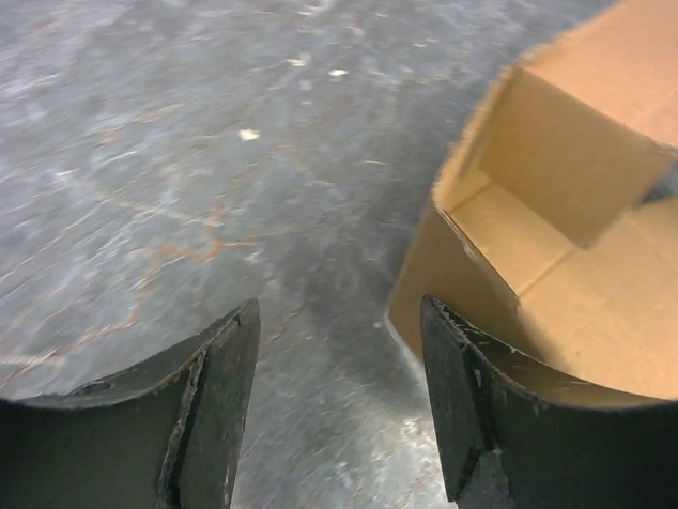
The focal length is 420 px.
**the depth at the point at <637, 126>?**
~4.8in.

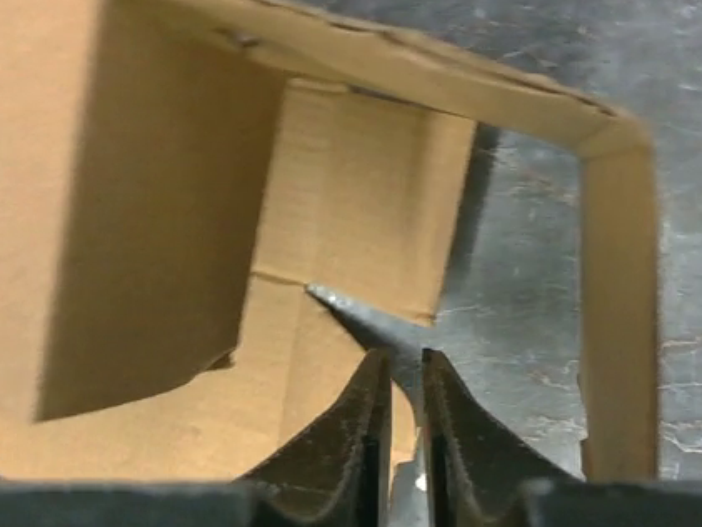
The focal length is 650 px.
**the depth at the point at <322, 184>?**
~7.2in.

